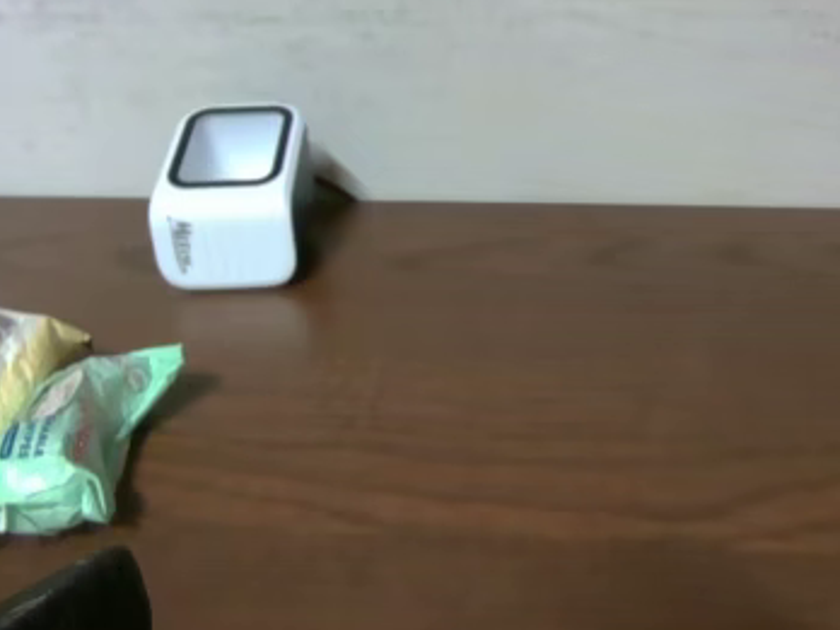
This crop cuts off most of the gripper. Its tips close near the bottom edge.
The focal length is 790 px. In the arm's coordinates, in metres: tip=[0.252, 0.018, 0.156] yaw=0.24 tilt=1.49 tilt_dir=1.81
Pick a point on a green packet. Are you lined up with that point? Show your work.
Green packet: at (37, 486)
Spot straight below the gripper: below the picture
Offset right in the picture ≈ -0.197 m
Offset up in the picture ≈ 0.168 m
Picture right, in the arm's axes = (cos(yaw), sin(yaw)) = (cos(0.24), sin(0.24)) = (0.971, 0.238)
Picture up, in the arm's axes = (-sin(yaw), cos(yaw)) = (-0.238, 0.971)
Move = offset right * picture right + offset up * picture up = -0.197 * (0.971, 0.238) + 0.168 * (-0.238, 0.971) = (-0.231, 0.116) m
New position = tip + move = (0.252, 0.018) + (-0.231, 0.116) = (0.021, 0.134) m
Distance to move = sqrt((-0.231)^2 + 0.116^2) = 0.258 m
Lined up (within 0.02 m)? 0.258 >= 0.02, so no
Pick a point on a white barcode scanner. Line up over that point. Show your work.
White barcode scanner: at (235, 184)
Spot straight below the gripper: below the picture
Offset right in the picture ≈ -0.186 m
Offset up in the picture ≈ 0.393 m
Picture right, in the arm's axes = (cos(yaw), sin(yaw)) = (cos(0.24), sin(0.24)) = (0.971, 0.238)
Picture up, in the arm's axes = (-sin(yaw), cos(yaw)) = (-0.238, 0.971)
Move = offset right * picture right + offset up * picture up = -0.186 * (0.971, 0.238) + 0.393 * (-0.238, 0.971) = (-0.274, 0.337) m
New position = tip + move = (0.252, 0.018) + (-0.274, 0.337) = (-0.022, 0.355) m
Distance to move = sqrt((-0.274)^2 + 0.337^2) = 0.434 m
Lined up before the move (within 0.02 m)? 0.434 >= 0.02, so no
